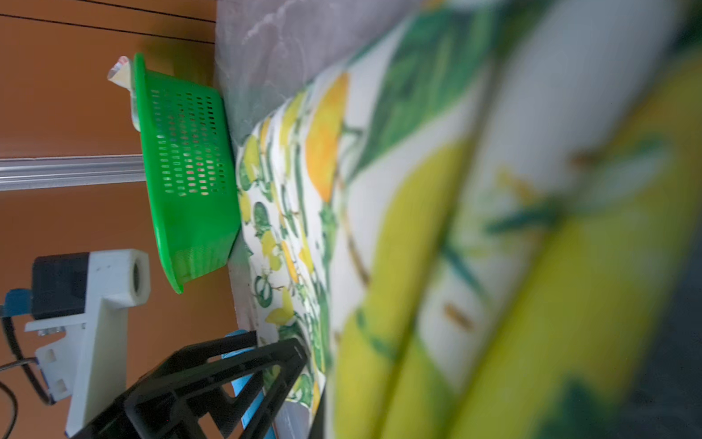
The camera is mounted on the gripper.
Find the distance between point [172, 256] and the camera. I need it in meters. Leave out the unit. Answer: 0.355
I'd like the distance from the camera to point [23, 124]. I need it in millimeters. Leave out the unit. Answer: 523
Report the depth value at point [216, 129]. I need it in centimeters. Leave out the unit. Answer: 40.7
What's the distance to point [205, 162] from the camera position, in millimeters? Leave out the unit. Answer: 383
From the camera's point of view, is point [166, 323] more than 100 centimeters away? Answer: no
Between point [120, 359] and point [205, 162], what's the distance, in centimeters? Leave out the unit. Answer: 25.5
